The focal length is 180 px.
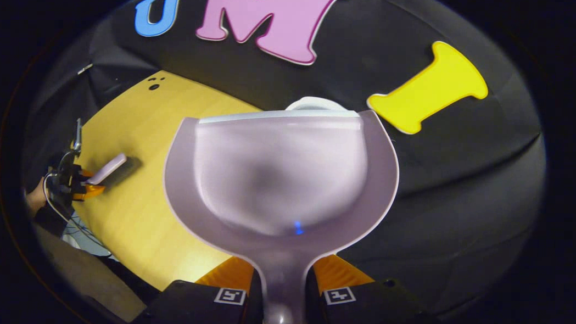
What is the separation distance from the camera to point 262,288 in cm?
7.4

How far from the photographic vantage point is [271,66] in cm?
40.0

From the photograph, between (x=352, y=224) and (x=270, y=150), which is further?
(x=270, y=150)

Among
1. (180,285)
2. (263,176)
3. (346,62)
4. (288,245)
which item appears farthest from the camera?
(346,62)

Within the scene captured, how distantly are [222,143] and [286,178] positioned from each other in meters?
0.076

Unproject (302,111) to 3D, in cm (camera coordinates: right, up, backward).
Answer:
(1.5, 5.8, -16.8)

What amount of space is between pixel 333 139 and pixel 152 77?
0.991 m

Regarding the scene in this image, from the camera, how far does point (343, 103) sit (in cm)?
40.7

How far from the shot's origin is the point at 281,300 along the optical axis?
71 mm

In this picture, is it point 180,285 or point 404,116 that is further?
point 404,116

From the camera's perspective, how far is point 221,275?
0.082m

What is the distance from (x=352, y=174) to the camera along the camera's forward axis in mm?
159

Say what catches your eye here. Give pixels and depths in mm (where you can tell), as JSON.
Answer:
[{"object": "pale lilac dustpan", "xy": [280, 178], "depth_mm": 161}, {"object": "cable", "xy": [49, 200]}, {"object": "broom", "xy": [107, 168]}, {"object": "desktop", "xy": [151, 148], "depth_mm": 435}]

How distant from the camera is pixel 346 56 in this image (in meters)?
0.293

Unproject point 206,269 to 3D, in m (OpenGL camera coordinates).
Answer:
(-0.196, -0.291, -0.313)

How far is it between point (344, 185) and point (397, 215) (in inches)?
15.78

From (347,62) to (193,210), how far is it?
39.7 cm

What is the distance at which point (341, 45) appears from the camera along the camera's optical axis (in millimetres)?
269
